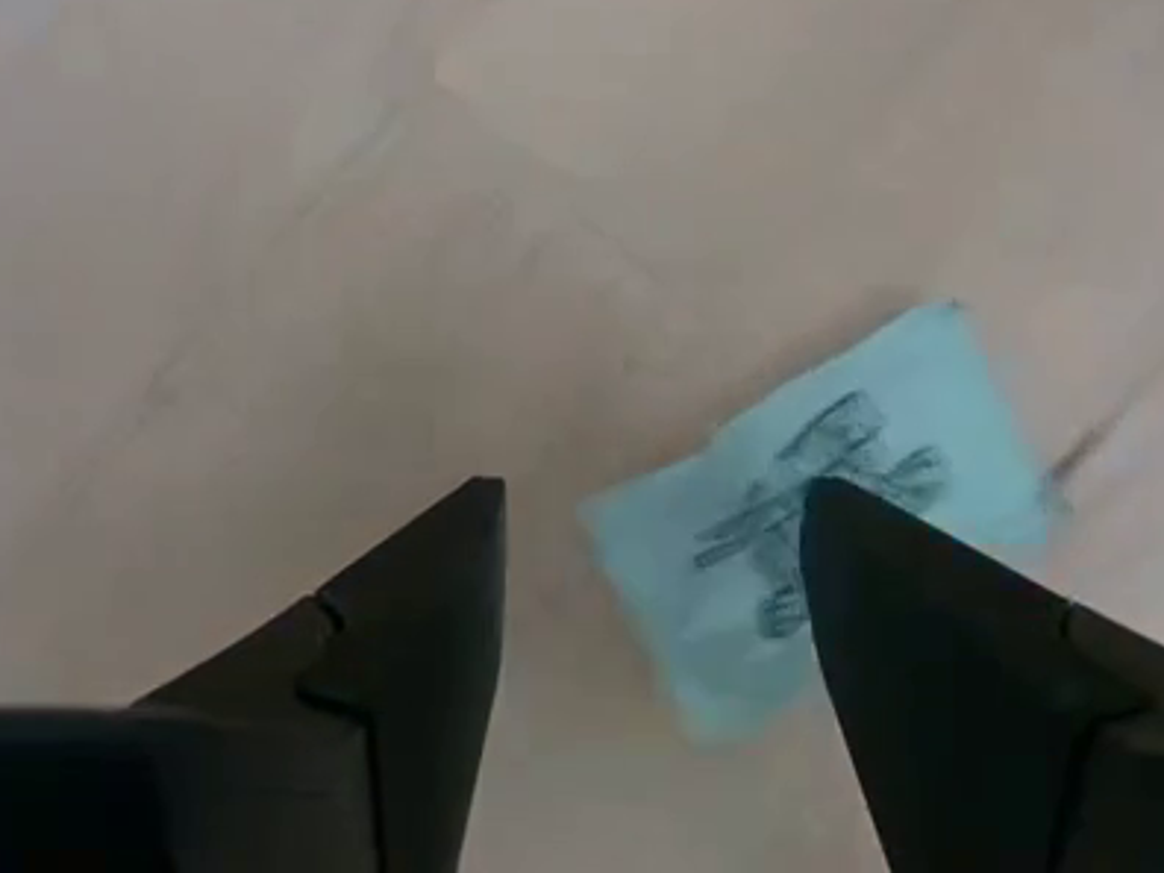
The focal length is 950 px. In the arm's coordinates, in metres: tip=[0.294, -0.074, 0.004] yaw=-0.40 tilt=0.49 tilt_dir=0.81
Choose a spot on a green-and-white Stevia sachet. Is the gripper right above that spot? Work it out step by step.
Green-and-white Stevia sachet: pixel (765, 468)
Spot straight below the gripper: (579, 507)
Offset right in the image ≈ 0.027 m
Offset up in the image ≈ 0.005 m
Image right, in the arm's axes = (cos(yaw), sin(yaw)) = (cos(-0.40), sin(-0.40)) = (0.921, -0.389)
Image up, in the arm's axes = (-sin(yaw), cos(yaw)) = (0.389, 0.921)
Move = offset right × image right + offset up × image up = 0.027 × (0.921, -0.389) + 0.005 × (0.389, 0.921) = (0.027, -0.006) m
Target = tip + move = (0.294, -0.074) + (0.027, -0.006) = (0.321, -0.080) m
Distance to move = √(0.027² + (-0.006)²) = 0.028 m
Lined up (within 0.02 m)? 0.028 ≥ 0.02, so no
